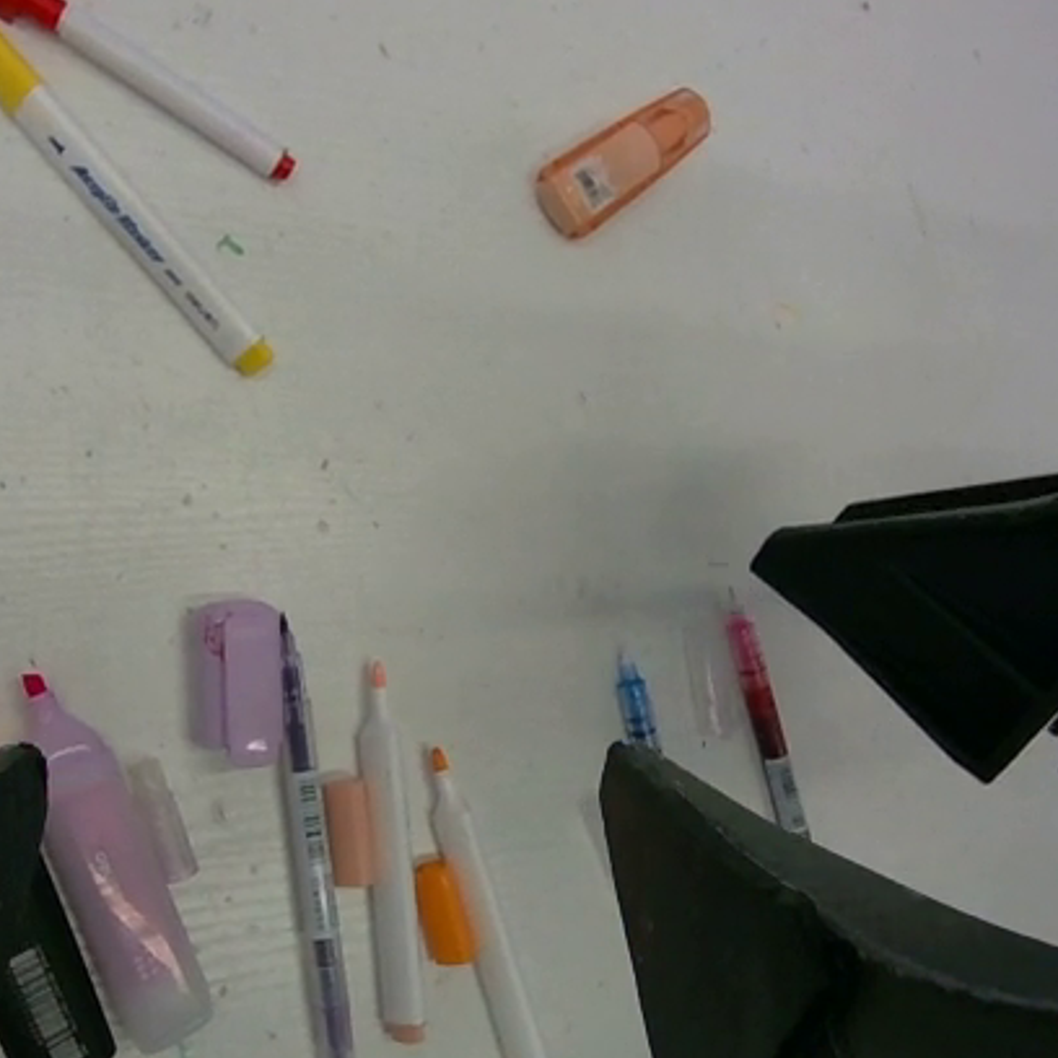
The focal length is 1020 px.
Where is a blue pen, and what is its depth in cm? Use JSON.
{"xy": [315, 890], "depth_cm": 28.7}
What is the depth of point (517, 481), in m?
0.335
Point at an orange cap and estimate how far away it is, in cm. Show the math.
Pixel: (447, 929)
Opposite edges: (423, 859), (458, 962)
Apparent span = √((458 − 423)² + (962 − 859)²) = 109 px
Actual span ≈ 3.3 cm
Depth = focal length × actual span / apparent span = 1020 × 3.3 / 109 = 30.9 cm
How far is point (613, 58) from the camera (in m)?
0.364
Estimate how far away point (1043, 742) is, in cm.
45.9
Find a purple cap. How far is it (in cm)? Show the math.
Pixel: (234, 634)
Opposite edges: (237, 600), (237, 766)
Apparent span = 766 − 600 = 166 px
Actual span ≈ 4.5 cm
Depth = focal length × actual span / apparent span = 1020 × 4.5 / 166 = 27.7 cm
